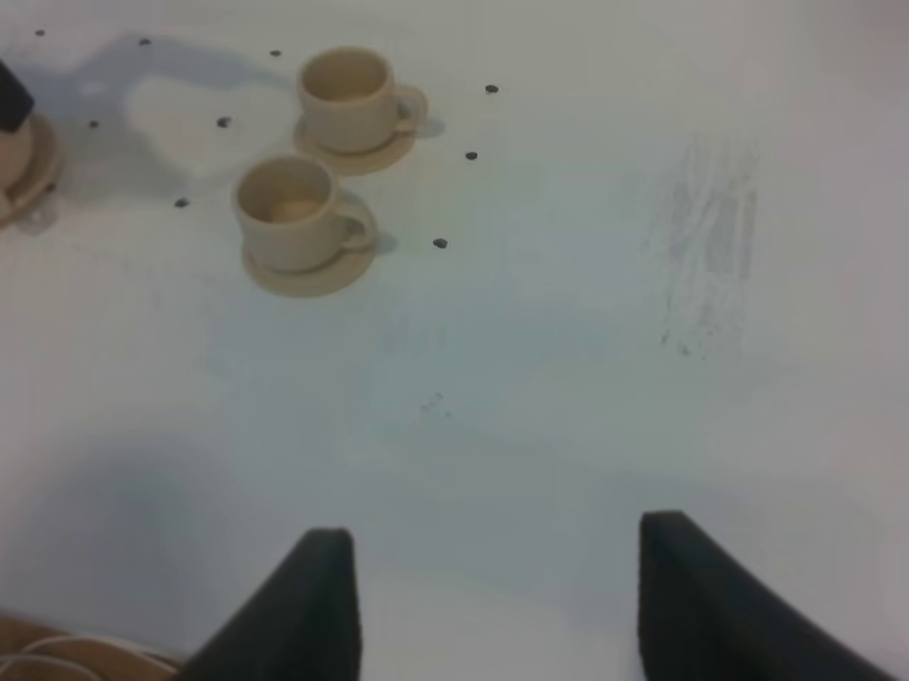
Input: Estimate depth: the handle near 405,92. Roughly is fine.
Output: Measured from the camera, the handle near 405,92 is 520mm away.
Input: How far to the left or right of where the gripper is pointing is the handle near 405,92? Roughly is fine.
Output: With respect to the gripper tips, the lateral displacement of the handle near 405,92 is 32mm to the left.
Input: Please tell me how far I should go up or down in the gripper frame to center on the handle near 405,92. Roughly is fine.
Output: Relative to where the jaws point in the wrist view, the handle near 405,92 is 17mm up.
